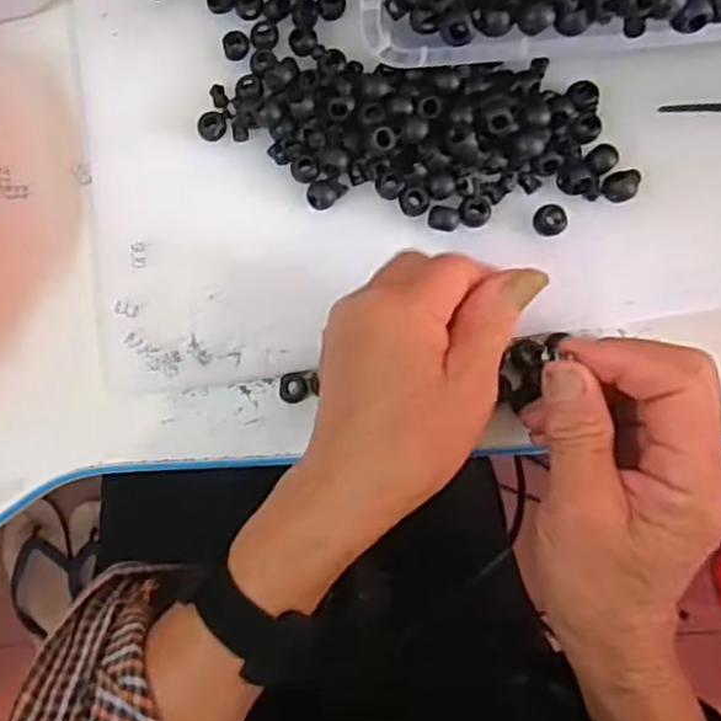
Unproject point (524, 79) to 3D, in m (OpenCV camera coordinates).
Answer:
(0.079, -0.147, 0.394)

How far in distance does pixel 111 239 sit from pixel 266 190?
0.291 ft

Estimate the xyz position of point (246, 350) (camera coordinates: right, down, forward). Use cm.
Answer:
(-6.3, -0.7, 37.7)

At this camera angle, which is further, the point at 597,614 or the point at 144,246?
the point at 144,246

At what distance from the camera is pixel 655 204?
39.6cm

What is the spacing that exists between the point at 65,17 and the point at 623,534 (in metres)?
0.387

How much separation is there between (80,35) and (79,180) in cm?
8.7

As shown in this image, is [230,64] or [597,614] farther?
[230,64]

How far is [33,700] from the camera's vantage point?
0.293 meters

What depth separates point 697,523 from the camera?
29.9 centimetres

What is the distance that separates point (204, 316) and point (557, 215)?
0.603ft

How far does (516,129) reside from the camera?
0.382 meters

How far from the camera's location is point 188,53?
0.387 meters

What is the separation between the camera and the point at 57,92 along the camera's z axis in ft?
1.279

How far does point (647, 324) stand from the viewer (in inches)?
15.68

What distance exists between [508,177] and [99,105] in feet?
0.740

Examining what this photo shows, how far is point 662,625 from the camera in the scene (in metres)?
0.316

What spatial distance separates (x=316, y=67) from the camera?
39.0 cm

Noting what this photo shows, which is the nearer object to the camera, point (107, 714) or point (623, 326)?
point (107, 714)

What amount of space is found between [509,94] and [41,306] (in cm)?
27.4

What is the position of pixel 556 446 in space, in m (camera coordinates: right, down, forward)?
(0.073, 0.033, 0.320)
